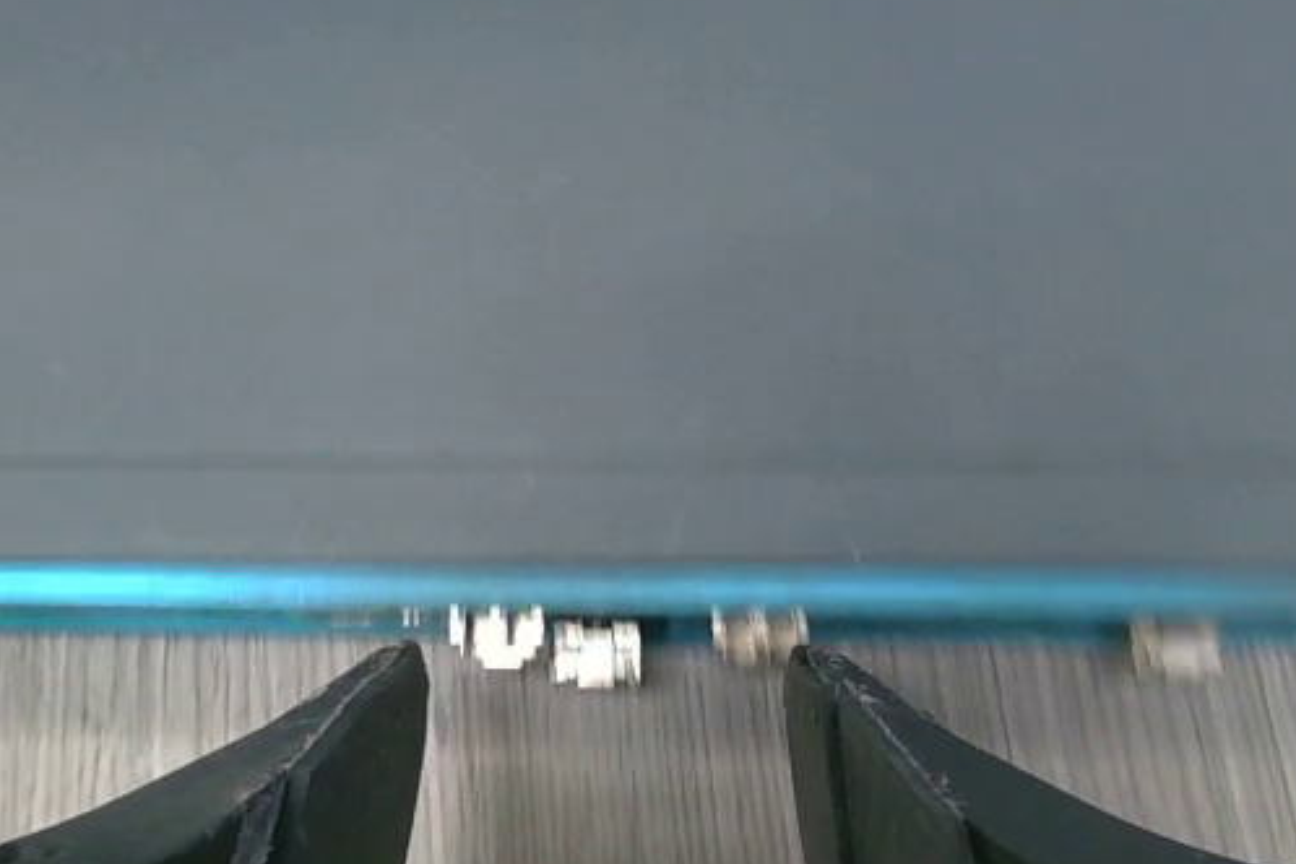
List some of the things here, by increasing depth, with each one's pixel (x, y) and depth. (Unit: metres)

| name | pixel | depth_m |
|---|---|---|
| small white plastic piece | [750, 636] | 0.145 |
| small white plastic piece | [495, 636] | 0.152 |
| small white plastic piece | [1174, 651] | 0.159 |
| small white plastic piece | [584, 654] | 0.162 |

